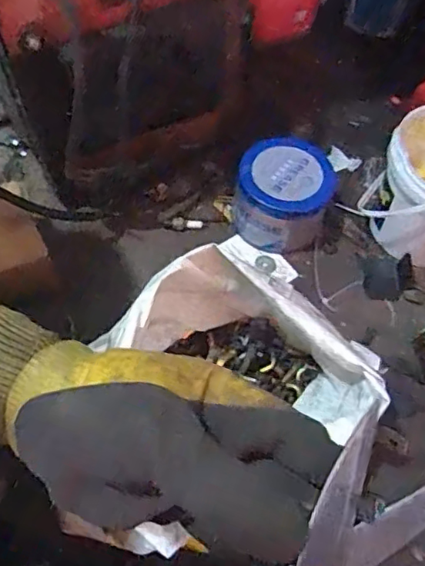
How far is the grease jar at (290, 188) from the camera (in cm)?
77.4
